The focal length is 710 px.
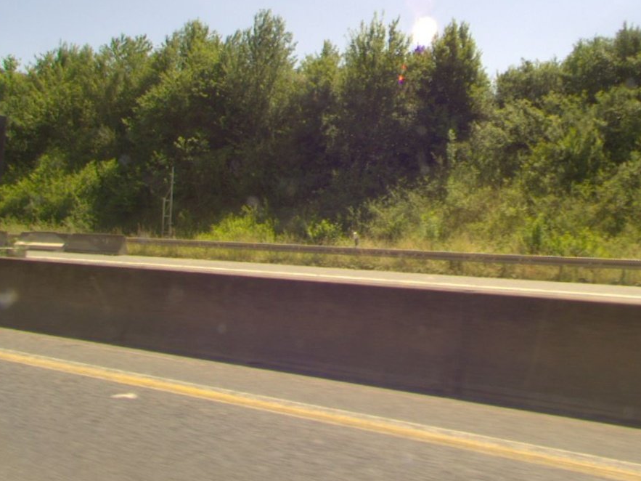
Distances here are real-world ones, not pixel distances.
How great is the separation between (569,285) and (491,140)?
14329 mm

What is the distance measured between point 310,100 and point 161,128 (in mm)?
10596

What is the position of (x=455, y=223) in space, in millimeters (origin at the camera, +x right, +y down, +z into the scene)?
(5957, -726, 31010)

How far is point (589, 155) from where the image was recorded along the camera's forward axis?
30898 millimetres

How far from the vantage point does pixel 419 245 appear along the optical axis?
3023 centimetres

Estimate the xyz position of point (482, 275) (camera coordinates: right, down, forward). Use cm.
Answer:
(554, 112, 2417)

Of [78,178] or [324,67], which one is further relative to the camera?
[78,178]

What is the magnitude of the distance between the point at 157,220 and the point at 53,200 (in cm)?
761

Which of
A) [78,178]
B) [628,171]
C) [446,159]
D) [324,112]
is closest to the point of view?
[628,171]

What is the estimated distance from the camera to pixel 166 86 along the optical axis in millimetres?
42903

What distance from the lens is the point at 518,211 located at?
29.6 metres

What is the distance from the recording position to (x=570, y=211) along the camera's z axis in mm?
27532

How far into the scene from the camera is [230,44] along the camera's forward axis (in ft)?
135

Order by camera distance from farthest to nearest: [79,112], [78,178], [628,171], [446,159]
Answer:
[79,112] > [78,178] > [446,159] > [628,171]

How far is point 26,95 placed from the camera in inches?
2158

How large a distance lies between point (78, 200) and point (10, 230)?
4999 mm

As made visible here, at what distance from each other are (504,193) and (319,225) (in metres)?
8.35

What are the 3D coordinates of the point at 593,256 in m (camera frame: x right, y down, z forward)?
(9.53, 0.56, 24.41)

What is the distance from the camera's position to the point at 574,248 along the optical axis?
24.7 m

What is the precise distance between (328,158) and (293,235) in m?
8.11

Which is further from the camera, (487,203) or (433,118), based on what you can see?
(433,118)

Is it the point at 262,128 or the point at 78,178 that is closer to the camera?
the point at 262,128

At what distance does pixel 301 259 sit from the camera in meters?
29.0
